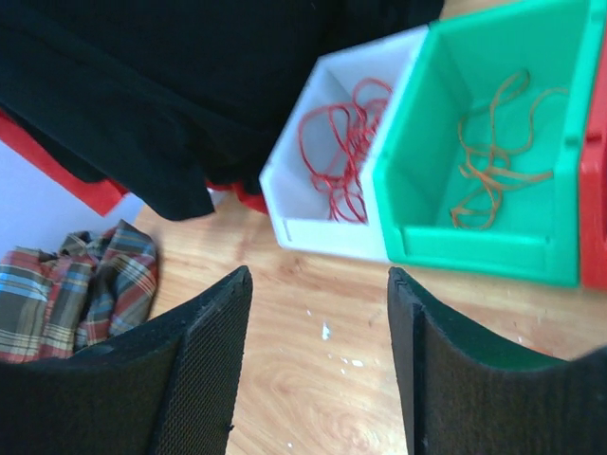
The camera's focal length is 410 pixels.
Input: From the camera's view, does the white bin at x=380, y=59 sit to the right or to the left of the green plastic bin at x=534, y=35?
Output: left
Input: Considering only the image, should the black garment at x=149, y=85 be slid left or right to align with the gripper?
Output: right
Input: Suppose the gripper extends 50 cm forward. Do the fingertips end up beyond the point level with the white bin at x=380, y=59?
Output: yes
